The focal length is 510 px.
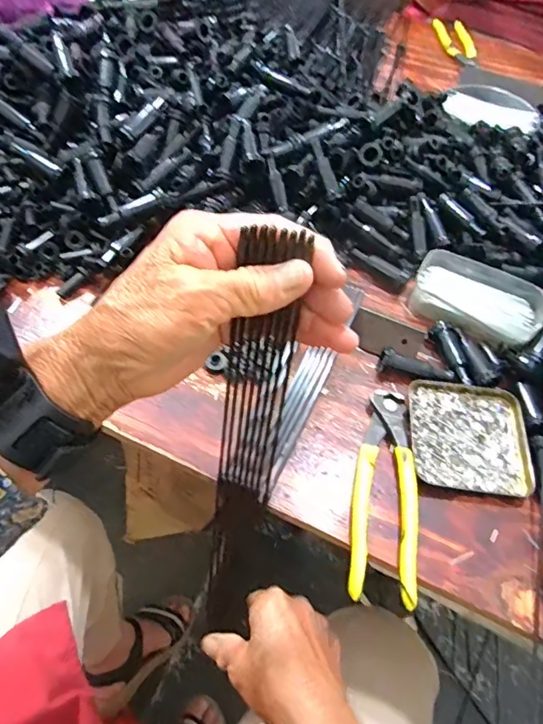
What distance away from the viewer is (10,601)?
493mm

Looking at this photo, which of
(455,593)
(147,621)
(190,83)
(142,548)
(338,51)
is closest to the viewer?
(455,593)

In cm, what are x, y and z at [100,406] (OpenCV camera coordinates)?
(-8.6, 2.2, 25.7)

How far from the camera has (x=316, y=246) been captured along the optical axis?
246 millimetres

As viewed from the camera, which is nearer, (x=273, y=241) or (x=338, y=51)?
(x=273, y=241)

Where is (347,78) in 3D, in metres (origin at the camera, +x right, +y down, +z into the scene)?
(0.104, -0.385, 0.694)

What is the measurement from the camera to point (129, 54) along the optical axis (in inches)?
23.34

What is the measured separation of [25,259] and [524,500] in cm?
49.4

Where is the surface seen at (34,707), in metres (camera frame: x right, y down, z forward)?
(-0.205, 0.298, 0.440)

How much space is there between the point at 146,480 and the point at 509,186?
0.850 meters

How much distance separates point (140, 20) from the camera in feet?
2.130

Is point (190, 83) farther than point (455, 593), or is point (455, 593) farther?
point (190, 83)

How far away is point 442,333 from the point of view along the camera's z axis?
18.79 inches

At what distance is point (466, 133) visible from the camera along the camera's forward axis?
0.581m

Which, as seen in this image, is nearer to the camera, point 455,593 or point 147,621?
point 455,593

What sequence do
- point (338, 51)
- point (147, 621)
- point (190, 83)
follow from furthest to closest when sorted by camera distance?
1. point (147, 621)
2. point (338, 51)
3. point (190, 83)

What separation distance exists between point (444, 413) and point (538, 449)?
7.7 centimetres

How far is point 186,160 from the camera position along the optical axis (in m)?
0.509

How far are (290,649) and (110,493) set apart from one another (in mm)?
756

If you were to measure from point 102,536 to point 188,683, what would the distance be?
1.582 feet

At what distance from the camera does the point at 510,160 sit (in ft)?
1.820

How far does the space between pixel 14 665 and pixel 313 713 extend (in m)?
0.292

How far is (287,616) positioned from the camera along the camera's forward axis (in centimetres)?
36.5
